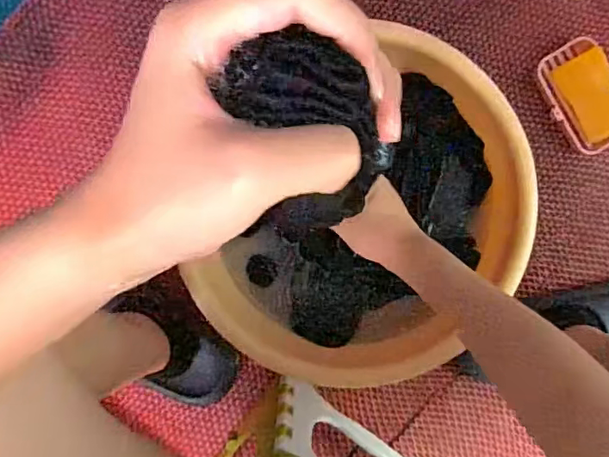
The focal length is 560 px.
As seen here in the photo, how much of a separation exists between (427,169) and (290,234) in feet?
0.549

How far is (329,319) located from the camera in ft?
2.053

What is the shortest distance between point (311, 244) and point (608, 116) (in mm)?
390

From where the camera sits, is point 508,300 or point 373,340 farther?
point 373,340

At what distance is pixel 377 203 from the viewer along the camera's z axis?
0.467m

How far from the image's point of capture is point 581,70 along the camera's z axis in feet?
2.056

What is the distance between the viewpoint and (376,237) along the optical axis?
1.484 ft

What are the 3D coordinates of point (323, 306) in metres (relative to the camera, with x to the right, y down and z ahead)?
(0.022, 0.086, 0.626)

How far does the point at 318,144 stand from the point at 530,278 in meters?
0.588

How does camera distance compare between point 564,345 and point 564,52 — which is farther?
point 564,52

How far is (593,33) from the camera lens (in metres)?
0.644

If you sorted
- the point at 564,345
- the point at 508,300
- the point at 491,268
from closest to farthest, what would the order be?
the point at 564,345
the point at 508,300
the point at 491,268

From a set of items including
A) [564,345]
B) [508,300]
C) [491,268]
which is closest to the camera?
[564,345]

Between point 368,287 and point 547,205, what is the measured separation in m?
0.250

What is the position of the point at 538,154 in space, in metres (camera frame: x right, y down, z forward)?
(0.290, -0.091, 0.658)

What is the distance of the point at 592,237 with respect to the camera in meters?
0.664

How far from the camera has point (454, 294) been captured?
41.6 centimetres

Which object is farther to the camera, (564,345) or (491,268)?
(491,268)

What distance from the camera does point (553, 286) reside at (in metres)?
0.669

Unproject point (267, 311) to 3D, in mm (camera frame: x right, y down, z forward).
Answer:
(-39, 89, 615)

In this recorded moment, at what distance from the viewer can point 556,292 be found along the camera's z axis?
658mm
